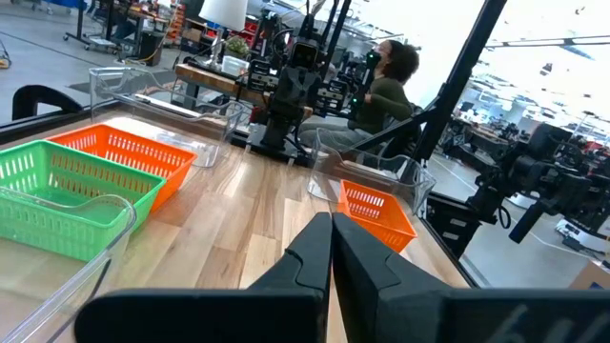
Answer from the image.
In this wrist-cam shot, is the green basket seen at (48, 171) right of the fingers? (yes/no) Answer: no
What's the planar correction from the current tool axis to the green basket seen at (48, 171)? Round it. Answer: Move the gripper 31 centimetres to the left and 6 centimetres down.
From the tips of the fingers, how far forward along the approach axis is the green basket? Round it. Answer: Looks like 23 centimetres.
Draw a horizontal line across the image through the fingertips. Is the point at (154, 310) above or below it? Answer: The point at (154, 310) appears below the fingertips in the image.
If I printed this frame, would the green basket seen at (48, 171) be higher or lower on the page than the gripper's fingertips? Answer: In the frame, the green basket seen at (48, 171) appears higher than the gripper's fingertips.
